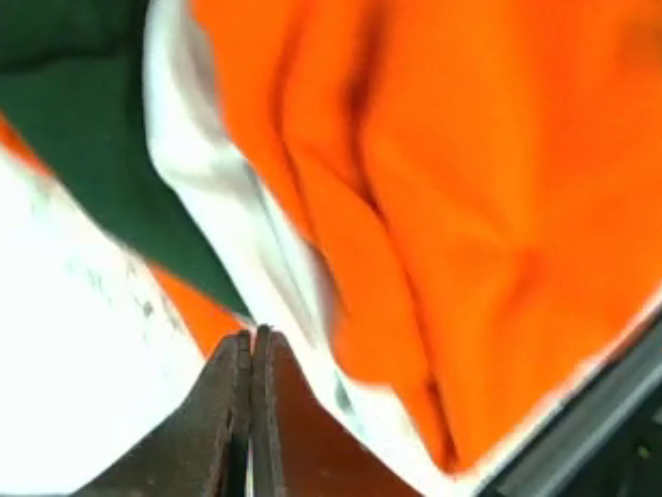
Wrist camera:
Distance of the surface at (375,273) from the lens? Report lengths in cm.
21.2 centimeters

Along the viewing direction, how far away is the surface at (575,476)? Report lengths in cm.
44.3 centimeters

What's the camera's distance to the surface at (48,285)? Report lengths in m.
0.223 meters

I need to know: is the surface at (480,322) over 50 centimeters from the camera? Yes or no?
no

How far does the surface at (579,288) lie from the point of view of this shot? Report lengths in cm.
26.7 centimeters

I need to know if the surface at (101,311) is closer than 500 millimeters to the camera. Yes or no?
yes

